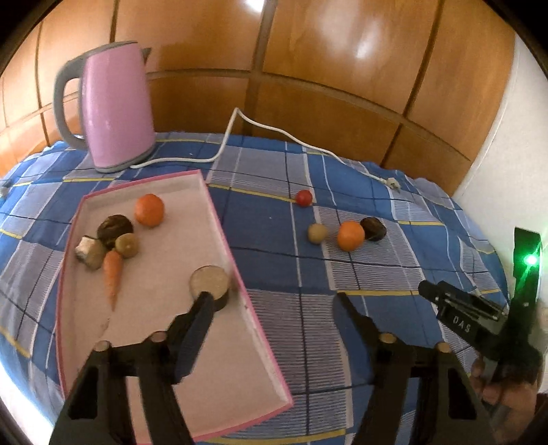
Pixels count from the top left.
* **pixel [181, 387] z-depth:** 0.127m
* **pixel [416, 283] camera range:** 0.256m
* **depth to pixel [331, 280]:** 0.236m
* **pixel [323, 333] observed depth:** 0.187m
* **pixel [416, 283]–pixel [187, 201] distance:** 0.351m
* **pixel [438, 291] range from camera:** 0.160m
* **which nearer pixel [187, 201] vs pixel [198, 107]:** pixel [187, 201]
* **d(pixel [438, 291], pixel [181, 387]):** 0.255m
